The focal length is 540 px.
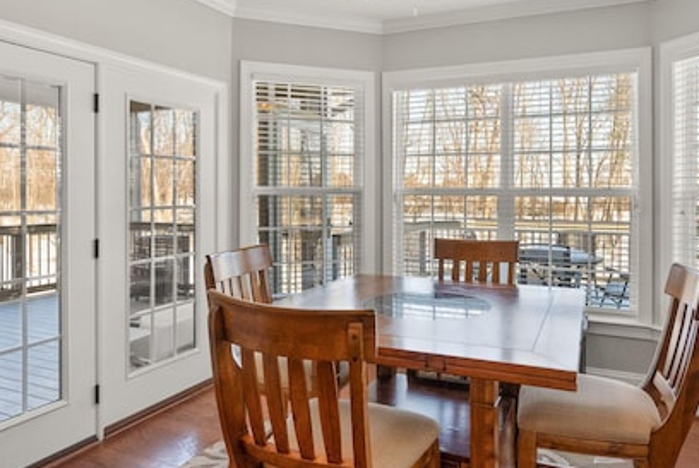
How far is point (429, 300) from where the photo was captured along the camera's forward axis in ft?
7.88

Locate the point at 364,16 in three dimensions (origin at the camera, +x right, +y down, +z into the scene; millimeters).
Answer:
(114, -1643, 3941)

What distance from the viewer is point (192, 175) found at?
3.48 meters

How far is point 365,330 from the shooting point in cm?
128

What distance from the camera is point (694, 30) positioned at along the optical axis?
9.69 ft

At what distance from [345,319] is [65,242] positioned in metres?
2.05

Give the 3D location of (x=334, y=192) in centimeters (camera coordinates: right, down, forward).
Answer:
(-10, -32, 411)

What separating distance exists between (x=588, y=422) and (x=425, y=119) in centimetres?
270

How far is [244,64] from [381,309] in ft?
7.65

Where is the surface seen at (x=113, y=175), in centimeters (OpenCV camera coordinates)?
(-127, -32, 299)

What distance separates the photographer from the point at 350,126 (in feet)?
13.5

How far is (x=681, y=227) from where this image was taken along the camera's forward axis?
319cm

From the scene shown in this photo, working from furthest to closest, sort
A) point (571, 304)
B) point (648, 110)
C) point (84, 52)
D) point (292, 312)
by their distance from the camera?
point (648, 110) > point (84, 52) > point (571, 304) > point (292, 312)

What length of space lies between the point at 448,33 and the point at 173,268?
2524mm

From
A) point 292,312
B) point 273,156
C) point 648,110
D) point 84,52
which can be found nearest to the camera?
point 292,312

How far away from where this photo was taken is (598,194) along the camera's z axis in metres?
3.48

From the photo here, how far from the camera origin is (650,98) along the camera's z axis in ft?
10.6

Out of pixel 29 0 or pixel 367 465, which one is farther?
pixel 29 0

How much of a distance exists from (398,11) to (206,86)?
147 centimetres

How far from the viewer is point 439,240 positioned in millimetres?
3164

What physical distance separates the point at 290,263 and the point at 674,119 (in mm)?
2740

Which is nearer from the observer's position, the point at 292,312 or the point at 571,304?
the point at 292,312
